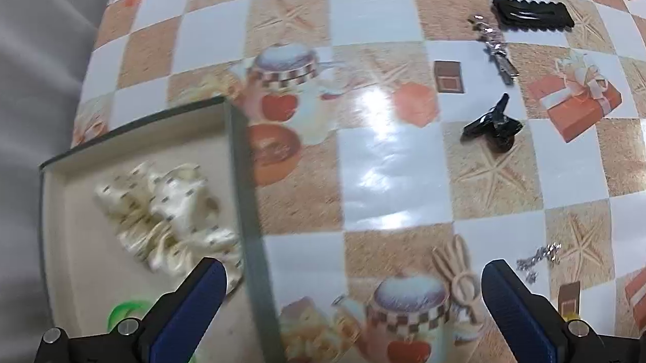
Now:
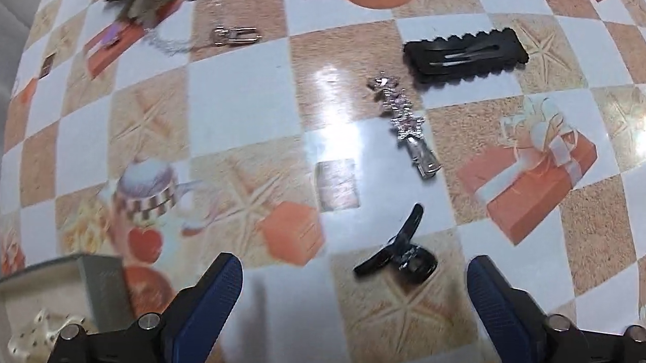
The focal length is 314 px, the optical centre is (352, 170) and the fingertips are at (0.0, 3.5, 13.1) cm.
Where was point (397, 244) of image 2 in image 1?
[497, 112]
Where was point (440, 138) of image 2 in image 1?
[516, 61]
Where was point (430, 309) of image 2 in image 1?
[510, 175]
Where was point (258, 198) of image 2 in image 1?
[390, 77]
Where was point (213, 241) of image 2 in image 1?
[349, 104]
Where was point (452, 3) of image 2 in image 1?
out of view
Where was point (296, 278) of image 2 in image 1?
[416, 135]
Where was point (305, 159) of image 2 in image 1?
[426, 57]
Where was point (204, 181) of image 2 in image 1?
[344, 62]
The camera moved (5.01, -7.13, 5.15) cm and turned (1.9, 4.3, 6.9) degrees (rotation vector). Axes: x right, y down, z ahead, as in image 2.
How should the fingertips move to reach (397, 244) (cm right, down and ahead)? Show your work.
In image 1: (497, 112)
Lens distortion: too large to triangulate
Estimated depth ~ 14.4 cm
Right of the camera = (x - centre x) * depth / focal length = (397 - 352) * 14.4 / 314 = 2.1 cm
Down from the camera = (y - centre y) * depth / focal length = (244 - 170) * 14.4 / 314 = 3.4 cm
From the fingertips = (right, down, depth) - fingertips = (2.1, 3.4, 14.4) - (0.0, 3.5, 13.1) = (2.1, -0.1, 1.3) cm
Is that point where the fingertips would close? maybe
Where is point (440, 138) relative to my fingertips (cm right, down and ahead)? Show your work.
In image 1: (516, 61)
Lens distortion: too large to triangulate
Estimated depth ~ 16.0 cm
Right of the camera = (x - centre x) * depth / focal length = (440 - 352) * 16.0 / 314 = 4.5 cm
Down from the camera = (y - centre y) * depth / focal length = (138 - 170) * 16.0 / 314 = -1.6 cm
From the fingertips = (right, down, depth) - fingertips = (4.5, -1.6, 16.0) - (0.0, 3.5, 13.1) = (4.5, -5.1, 2.9) cm
Is that point where the fingertips would close? no
